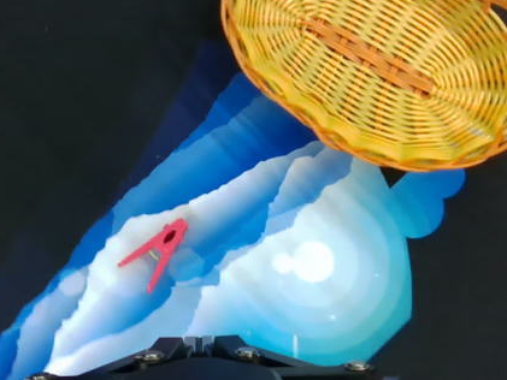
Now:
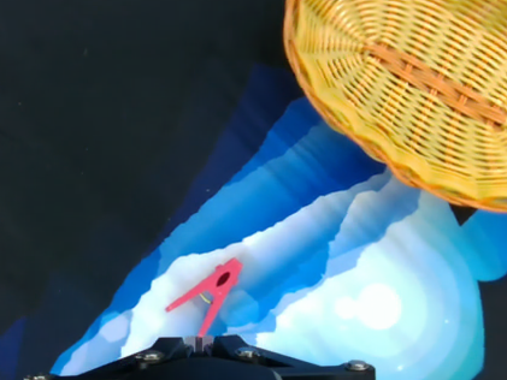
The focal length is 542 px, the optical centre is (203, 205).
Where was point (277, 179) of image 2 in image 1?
[221, 146]
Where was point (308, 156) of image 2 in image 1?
[250, 125]
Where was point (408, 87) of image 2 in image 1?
[343, 59]
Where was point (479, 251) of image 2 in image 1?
[408, 212]
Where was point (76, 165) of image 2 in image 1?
[35, 133]
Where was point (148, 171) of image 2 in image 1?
[102, 139]
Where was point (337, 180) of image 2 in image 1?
[276, 147]
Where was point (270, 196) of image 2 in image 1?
[215, 162]
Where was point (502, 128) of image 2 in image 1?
[430, 96]
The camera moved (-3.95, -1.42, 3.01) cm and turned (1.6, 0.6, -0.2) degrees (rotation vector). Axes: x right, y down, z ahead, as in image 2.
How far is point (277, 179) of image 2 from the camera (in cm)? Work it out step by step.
Match in image 1: (221, 146)
Lens distortion: small
With the camera's turn undone = (221, 146) rotated by (-1.6, -0.6, 0.2) degrees = (215, 161)
Disparity in x = 215 - 277 = -62 px
Pixels from centre = 215 - 203 = 12 px
Depth = (focal length * move right - pixels from centre * move ahead) / disparity = (542 * (-3.95) - 12 * 3.01) / (-62) = (-2140.9 - 36.12) / (-62) = -2177.02 / (-62) = 35.1 cm
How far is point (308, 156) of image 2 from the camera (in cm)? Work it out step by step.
Match in image 1: (250, 125)
Lens distortion: small
With the camera's turn undone = (250, 125) rotated by (-1.6, -0.6, 0.2) degrees = (244, 141)
Disparity in x = 244 - 308 = -64 px
Pixels from centre = 244 - 203 = 41 px
Depth = (focal length * move right - pixels from centre * move ahead) / disparity = (542 * (-3.95) - 41 * 3.01) / (-64) = (-2140.9 - 123.41) / (-64) = -2264.31 / (-64) = 35.4 cm
